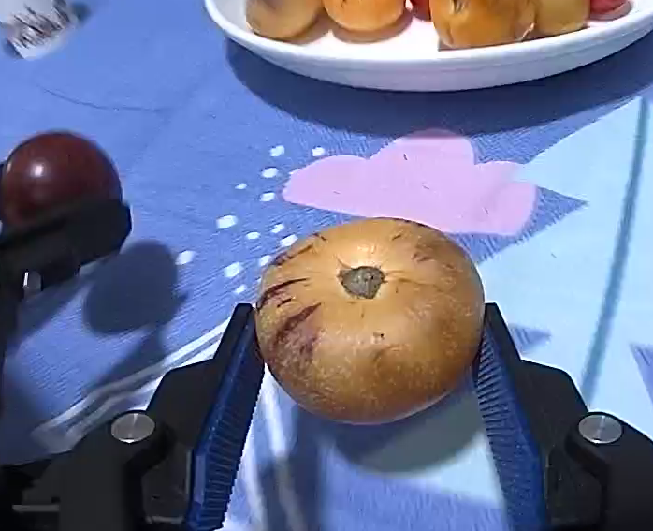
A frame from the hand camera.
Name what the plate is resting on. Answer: A patterned blue cloth.
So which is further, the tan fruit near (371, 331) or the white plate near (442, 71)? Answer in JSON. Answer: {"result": "white plate"}
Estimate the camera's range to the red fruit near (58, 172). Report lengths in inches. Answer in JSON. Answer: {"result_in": 5.8}
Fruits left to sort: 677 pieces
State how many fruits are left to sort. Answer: 677 pieces
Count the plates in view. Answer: There is one plate.
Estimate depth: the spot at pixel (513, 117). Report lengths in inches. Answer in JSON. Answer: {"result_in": 8.2}
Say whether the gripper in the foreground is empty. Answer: No, it isn't.
